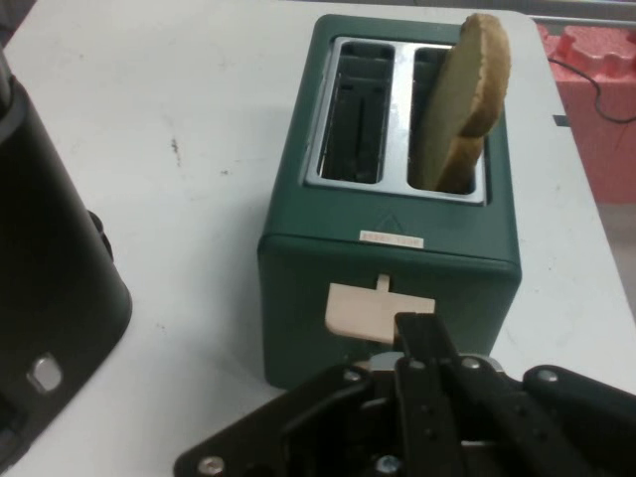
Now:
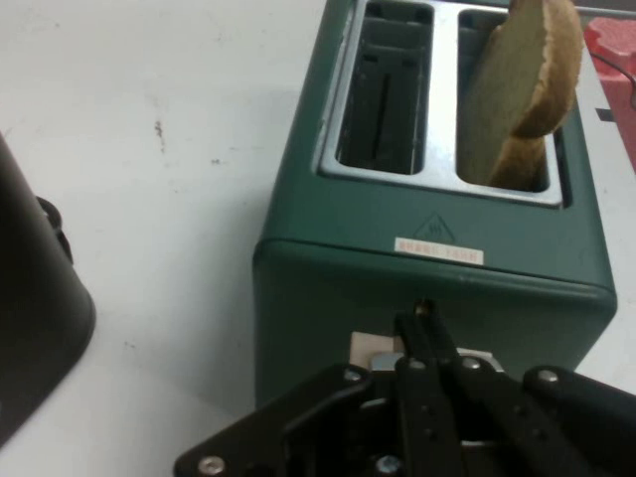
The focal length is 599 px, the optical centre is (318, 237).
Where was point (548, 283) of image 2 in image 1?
[469, 259]
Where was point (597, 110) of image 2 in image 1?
[554, 117]
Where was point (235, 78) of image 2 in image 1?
[237, 98]
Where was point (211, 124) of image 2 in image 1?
[218, 140]
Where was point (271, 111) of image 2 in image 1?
[270, 127]
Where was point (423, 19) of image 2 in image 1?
[387, 56]
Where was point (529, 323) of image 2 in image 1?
[459, 289]
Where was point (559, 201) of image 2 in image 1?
[484, 199]
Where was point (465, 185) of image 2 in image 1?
[413, 190]
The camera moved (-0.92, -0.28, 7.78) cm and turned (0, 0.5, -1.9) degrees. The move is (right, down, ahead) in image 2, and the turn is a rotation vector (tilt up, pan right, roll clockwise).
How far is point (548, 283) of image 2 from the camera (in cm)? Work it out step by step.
Match in image 1: (469, 259)
Lens distortion: small
With the camera's turn undone = (469, 259) rotated by (0, -0.5, 1.9) degrees = (463, 264)
Parallax in x = 463 - 548 = -85 px
Pixels from centre = 463 - 318 = 145 px
Depth = (focal length · move right - pixels from centre · move ahead) / parallax = (599 · (-0.92) - 145 · 7.78) / (-85) = (-551.08 - 1128.1) / (-85) = -1679.18 / (-85) = 19.8 cm
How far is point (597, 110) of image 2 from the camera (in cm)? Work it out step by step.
Match in image 1: (554, 117)
Lens distortion: small
With the camera's turn undone = (554, 117) rotated by (0, -0.5, 1.9) degrees = (552, 125)
Parallax in x = 552 - 597 = -45 px
Pixels from centre = 552 - 318 = 234 px
Depth = (focal length · move right - pixels from centre · move ahead) / parallax = (599 · (-0.92) - 234 · 7.78) / (-45) = (-551.08 - 1820.52) / (-45) = -2371.6 / (-45) = 52.7 cm
